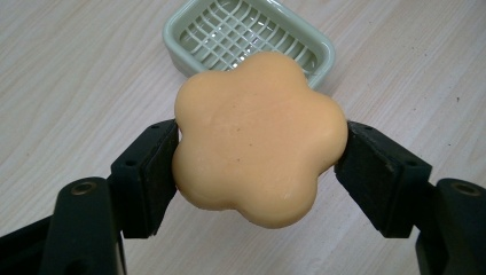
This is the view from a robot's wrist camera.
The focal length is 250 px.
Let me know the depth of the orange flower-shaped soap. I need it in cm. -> Around 8.0 cm
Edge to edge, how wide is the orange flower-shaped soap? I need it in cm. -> Around 5.7 cm
